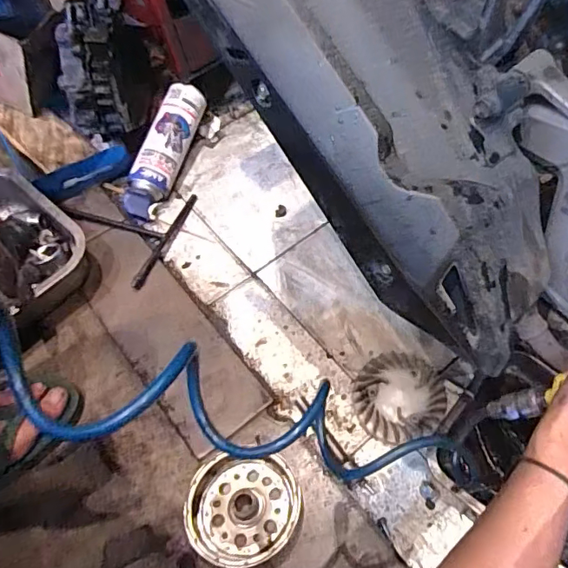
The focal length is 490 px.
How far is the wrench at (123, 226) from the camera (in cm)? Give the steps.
Edge pixels: (61, 208), (198, 198)
Actual size parallel to the image plane ~ 21.7 cm
Size in the image = sqrt((198 - 61)**2 + (208 - 198)**2) = 137 px
Depth = focal length * actual size / size in the image = 490 * 21.7 / 137 = 77.6 cm
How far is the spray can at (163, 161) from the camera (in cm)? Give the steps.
Edge pixels: (194, 86), (132, 217)
Actual size parallel to the image plane ~ 24.2 cm
Size in the image = sqrt((194 - 132)**2 + (217 - 86)**2) = 145 px
Depth = focal length * actual size / size in the image = 490 * 24.2 / 145 = 81.8 cm
